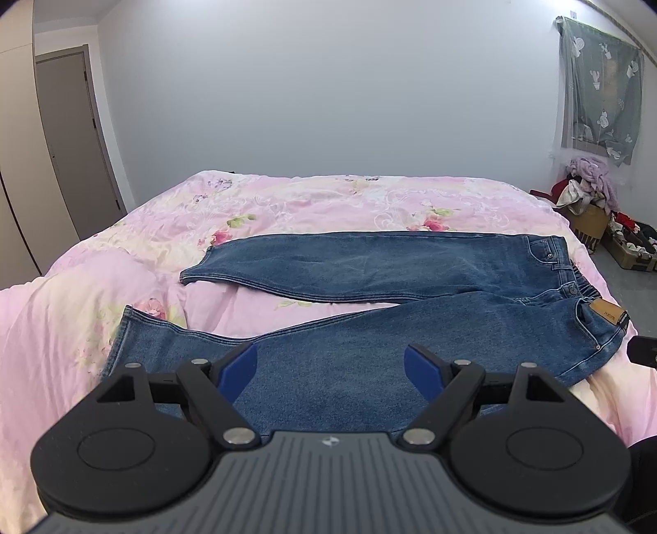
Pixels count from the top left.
camera-to-spot at column 196, row 138 distance: 2.25 m
range the spot at column 304, row 160 to the spot at column 478, row 148: 1.30 m
less depth (the spot at column 469, row 189 vs the spot at column 513, row 46): The spot at column 469, row 189
the spot at column 478, row 148 vs the spot at column 119, row 154 farther: The spot at column 119, row 154
the spot at column 304, row 160 depth: 2.20 m
depth reading for the spot at column 221, row 101: 2.01 m
